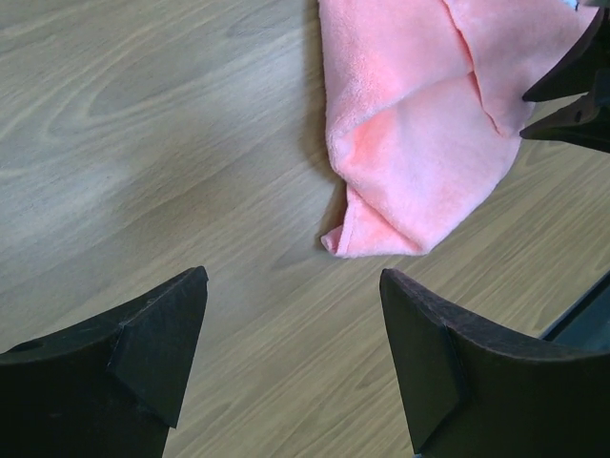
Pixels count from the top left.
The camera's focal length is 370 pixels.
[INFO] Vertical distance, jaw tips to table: 117 millimeters.
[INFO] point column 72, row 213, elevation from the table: 0 millimeters.
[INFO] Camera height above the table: 252 millimeters.
